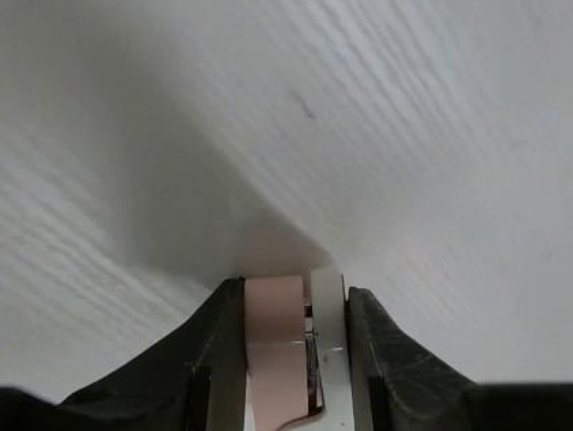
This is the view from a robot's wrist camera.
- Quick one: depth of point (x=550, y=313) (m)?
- 0.192m
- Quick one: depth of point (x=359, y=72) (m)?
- 0.126m
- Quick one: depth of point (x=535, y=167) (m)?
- 0.155m
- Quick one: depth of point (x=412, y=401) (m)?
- 0.068m
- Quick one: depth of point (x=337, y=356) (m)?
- 0.134m
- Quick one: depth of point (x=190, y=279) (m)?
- 0.143m
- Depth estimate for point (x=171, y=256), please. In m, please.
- 0.138m
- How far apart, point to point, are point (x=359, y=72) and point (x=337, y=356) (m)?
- 0.070m
